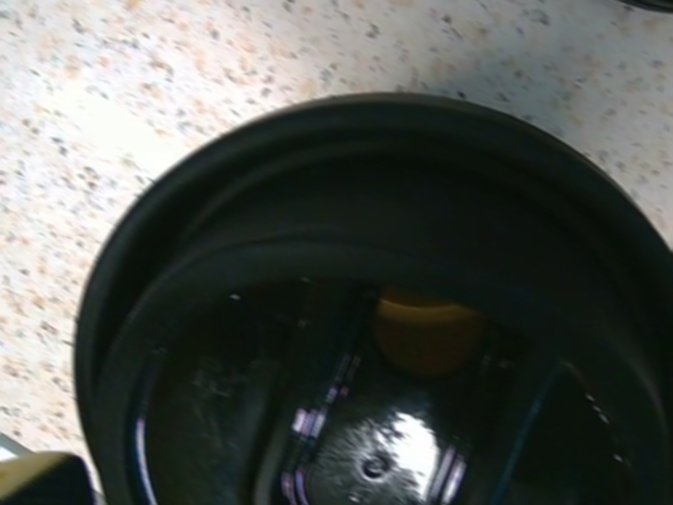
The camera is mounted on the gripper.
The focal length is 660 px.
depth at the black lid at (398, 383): 8 centimeters
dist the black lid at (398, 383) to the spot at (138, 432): 3 centimeters
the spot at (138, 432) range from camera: 8 centimeters
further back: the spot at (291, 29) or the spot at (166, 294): the spot at (291, 29)
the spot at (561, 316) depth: 6 centimeters
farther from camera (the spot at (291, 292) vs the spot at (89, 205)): the spot at (89, 205)
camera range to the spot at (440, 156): 8 centimeters
